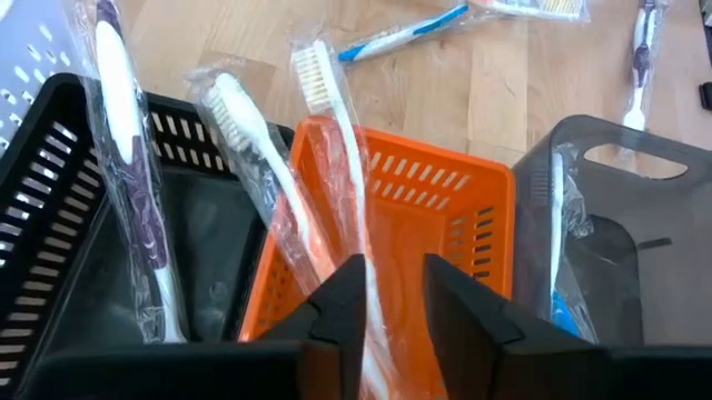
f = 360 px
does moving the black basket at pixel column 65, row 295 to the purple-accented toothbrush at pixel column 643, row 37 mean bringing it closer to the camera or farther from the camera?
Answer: farther
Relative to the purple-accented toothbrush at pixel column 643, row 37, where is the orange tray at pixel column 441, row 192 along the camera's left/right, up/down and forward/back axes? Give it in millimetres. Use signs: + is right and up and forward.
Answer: (-201, -139, -104)
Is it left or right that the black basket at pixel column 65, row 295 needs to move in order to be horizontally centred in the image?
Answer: right
